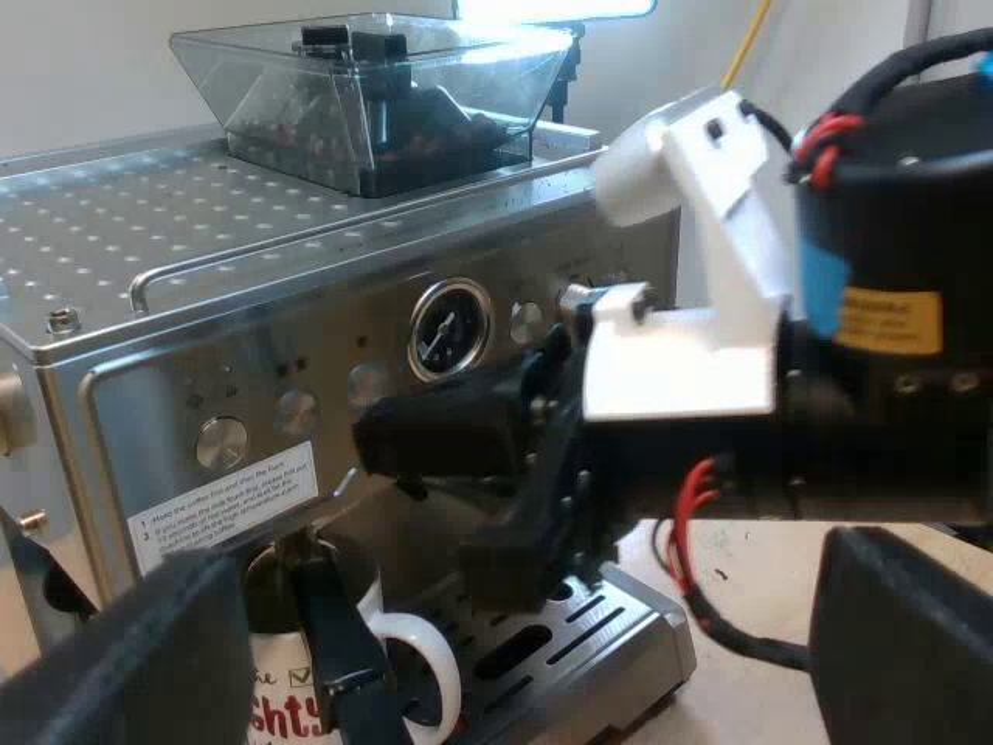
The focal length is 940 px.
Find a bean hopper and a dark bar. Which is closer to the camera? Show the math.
Bean hopper: pixel (373, 93), depth ~ 39.5 cm
Dark bar: pixel (345, 652), depth ~ 33.6 cm
Comparison: 33.6 < 39.5
Closer to the camera: dark bar
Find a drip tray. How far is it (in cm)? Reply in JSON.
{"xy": [621, 618], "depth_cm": 56.1}
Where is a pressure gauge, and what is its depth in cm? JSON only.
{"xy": [449, 328], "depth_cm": 38.4}
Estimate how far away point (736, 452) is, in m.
0.247
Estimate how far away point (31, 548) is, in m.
0.407
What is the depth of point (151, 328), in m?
0.294
